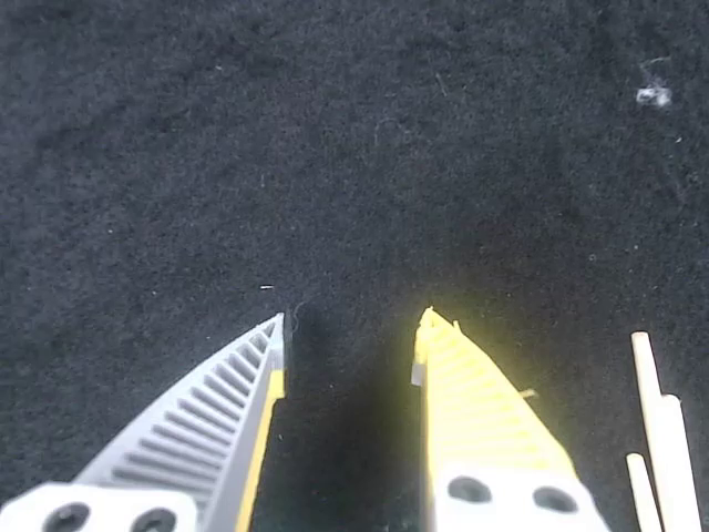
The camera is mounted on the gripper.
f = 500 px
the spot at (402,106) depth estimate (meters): 0.13
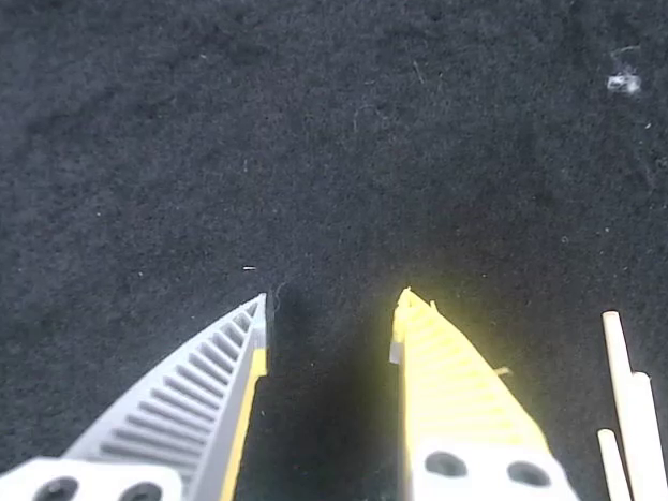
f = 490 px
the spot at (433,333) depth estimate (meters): 0.11
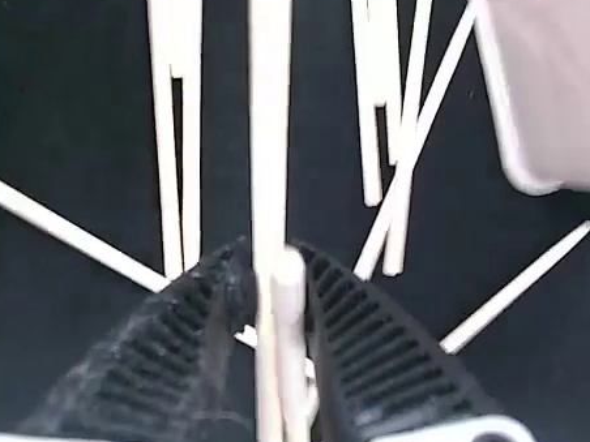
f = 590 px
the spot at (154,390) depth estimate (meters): 0.09
